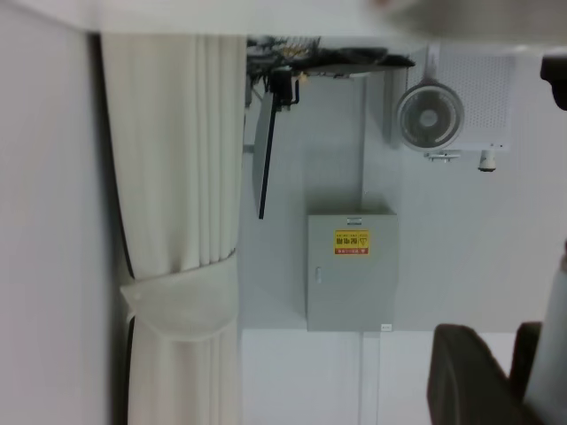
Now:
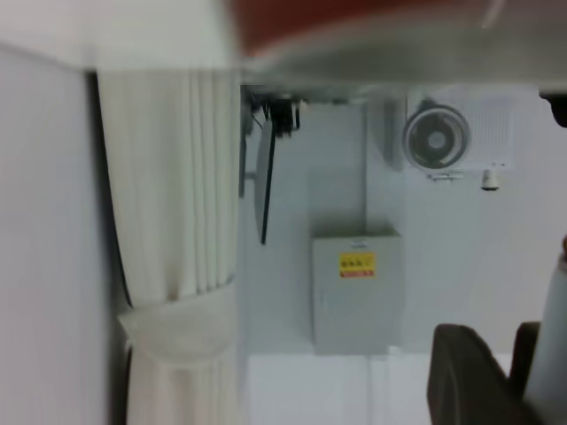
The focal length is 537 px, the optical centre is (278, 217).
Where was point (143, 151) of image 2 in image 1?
[147, 119]
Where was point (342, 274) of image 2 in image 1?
[337, 251]
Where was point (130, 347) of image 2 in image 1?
[132, 319]
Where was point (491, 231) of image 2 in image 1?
[486, 211]
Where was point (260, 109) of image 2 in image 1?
[260, 80]
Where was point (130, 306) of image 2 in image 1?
[133, 278]
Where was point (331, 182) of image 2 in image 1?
[328, 159]
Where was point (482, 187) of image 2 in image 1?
[479, 167]
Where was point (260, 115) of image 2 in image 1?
[260, 87]
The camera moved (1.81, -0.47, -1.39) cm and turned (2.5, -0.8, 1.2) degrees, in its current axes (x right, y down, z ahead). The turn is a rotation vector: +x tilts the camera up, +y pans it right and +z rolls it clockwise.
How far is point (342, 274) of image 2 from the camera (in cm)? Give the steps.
Match in image 1: (337, 251)
Lens distortion: small
Without the rotation = (337, 251) rotated by (-2.5, 0.8, -1.2) degrees = (346, 273)
Disparity in x = 346 − 342 = 4 px, too small to triangulate
Depth by eye ≈ 318.6 cm
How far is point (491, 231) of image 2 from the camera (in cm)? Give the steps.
Match in image 1: (486, 211)
Lens distortion: small
Without the rotation = (486, 211) rotated by (-2.5, 0.8, -1.2) degrees = (495, 230)
Disparity in x = 495 − 491 = 4 px, too small to triangulate
Depth by eye ≈ 314.1 cm
